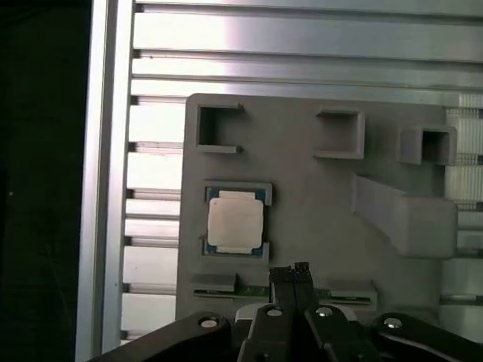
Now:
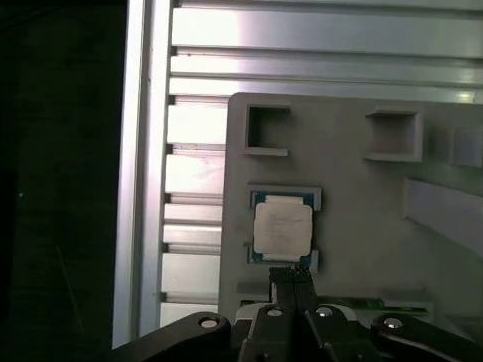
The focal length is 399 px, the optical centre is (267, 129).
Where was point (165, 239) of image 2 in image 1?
[127, 233]
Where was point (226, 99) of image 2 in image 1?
[184, 99]
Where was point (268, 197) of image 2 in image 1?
[221, 192]
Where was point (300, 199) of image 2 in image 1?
[252, 194]
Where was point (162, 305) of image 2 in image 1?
[124, 295]
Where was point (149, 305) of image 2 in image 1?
[111, 296]
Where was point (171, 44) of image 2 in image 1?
[133, 47]
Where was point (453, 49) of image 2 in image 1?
[402, 52]
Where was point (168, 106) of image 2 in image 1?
[130, 106]
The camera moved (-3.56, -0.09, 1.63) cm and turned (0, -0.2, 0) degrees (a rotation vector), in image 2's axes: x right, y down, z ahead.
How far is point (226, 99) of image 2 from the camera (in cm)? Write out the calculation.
Same point in image 1: (184, 99)
Lens distortion: small
Corrected for the turn = (184, 99) rotated by (0, 0.2, 0) degrees = (185, 99)
Shift in x = 185 − 226 = -41 px
Pixels from centre = 185 − 267 = -82 px
Depth = (focal length × move right − pixels from centre × move ahead) / shift = (399 × (-3.56) − (-82) × 1.63) / (-41) = (-1420.44 − (-133.66)) / (-41) = -1286.78 / (-41) = 31.4 cm
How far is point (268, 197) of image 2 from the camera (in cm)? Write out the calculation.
Same point in image 1: (221, 192)
Lens distortion: small
Corrected for the turn = (221, 192) rotated by (0, 0.2, 0) degrees = (222, 192)
Shift in x = 222 − 268 = -46 px
Pixels from centre = 222 − 267 = -45 px
Depth = (focal length × move right − pixels from centre × move ahead) / shift = (399 × (-3.56) − (-45) × 1.63) / (-46) = (-1420.44 − (-73.35)) / (-46) = -1347.09 / (-46) = 29.3 cm
